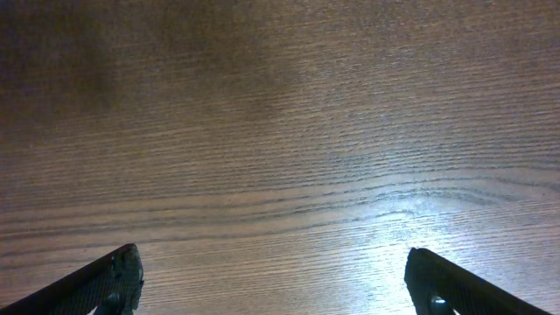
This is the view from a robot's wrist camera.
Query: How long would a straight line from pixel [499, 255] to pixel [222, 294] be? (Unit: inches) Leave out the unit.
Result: 7.1
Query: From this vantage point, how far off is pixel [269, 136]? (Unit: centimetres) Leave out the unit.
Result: 16.1
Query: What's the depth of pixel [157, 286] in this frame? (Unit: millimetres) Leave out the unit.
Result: 180
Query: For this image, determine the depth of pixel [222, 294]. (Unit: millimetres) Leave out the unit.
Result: 182
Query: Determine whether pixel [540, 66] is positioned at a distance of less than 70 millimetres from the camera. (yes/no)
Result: No
